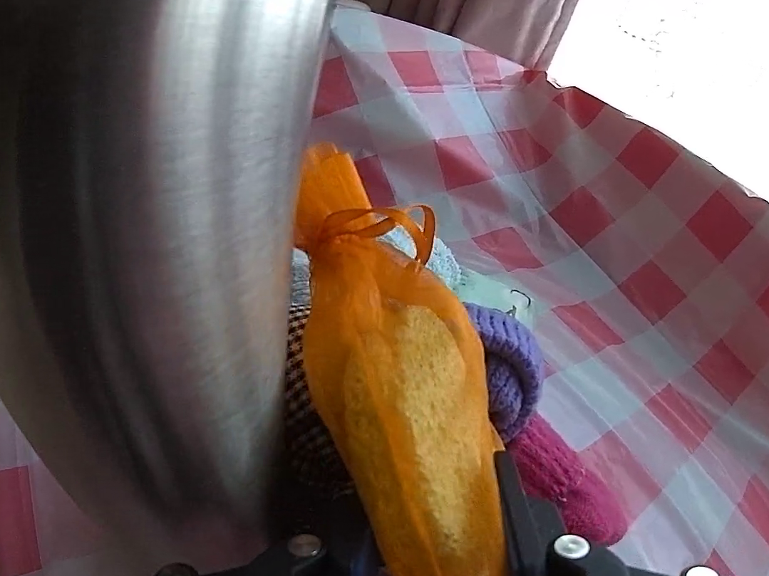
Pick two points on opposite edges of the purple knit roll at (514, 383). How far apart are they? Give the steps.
True span: about 4.7 cm
Endpoints: (498, 310), (524, 425)
Span in pixels = sqrt((524 - 498)^2 + (425 - 310)^2) = 118 px
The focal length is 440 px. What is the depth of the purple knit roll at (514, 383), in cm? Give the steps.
Distance from the camera = focal length * true span / span in pixels = 440 * 4.7 / 118 = 17.5 cm
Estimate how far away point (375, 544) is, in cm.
8.2
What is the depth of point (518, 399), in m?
0.160
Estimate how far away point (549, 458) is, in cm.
17.0
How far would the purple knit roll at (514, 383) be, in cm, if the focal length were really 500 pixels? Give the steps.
Distance from the camera = focal length * true span / span in pixels = 500 * 4.7 / 118 = 19.9 cm
